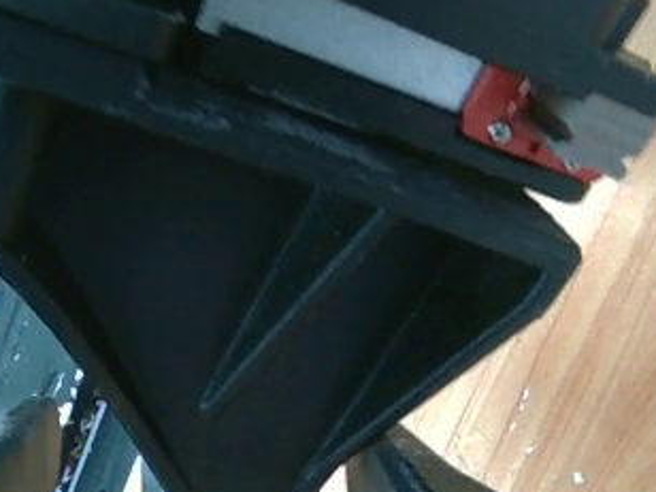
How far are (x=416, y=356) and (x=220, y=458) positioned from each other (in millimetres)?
33

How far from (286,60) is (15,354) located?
291mm

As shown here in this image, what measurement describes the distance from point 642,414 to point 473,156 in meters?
0.162

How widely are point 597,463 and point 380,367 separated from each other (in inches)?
5.37

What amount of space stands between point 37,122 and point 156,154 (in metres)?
0.014

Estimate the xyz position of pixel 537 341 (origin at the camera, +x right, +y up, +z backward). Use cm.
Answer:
(5.8, -2.7, -24.0)

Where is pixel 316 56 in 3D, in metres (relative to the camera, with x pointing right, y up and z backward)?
(-0.001, 0.017, -0.076)

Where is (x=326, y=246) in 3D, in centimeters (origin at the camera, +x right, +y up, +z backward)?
(0.0, 0.0, -9.6)

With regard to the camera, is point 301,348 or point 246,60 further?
point 301,348

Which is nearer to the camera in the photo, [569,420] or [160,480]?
[160,480]

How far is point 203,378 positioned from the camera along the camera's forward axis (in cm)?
10.8

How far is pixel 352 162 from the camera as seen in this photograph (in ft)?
0.265

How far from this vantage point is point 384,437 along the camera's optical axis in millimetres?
123

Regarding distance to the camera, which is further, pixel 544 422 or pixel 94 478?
pixel 94 478

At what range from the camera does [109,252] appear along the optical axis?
0.093 meters

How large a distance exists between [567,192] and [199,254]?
0.041 meters

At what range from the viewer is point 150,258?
0.311ft

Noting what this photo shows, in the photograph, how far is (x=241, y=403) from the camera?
0.369 ft

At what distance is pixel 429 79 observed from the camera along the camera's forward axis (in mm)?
80

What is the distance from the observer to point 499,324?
0.101 meters

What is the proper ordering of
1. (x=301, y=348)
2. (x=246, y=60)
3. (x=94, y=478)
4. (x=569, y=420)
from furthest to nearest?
(x=94, y=478) → (x=569, y=420) → (x=301, y=348) → (x=246, y=60)

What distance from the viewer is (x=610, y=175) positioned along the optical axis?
8.4 cm

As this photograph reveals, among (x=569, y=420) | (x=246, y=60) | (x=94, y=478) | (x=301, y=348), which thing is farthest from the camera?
(x=94, y=478)
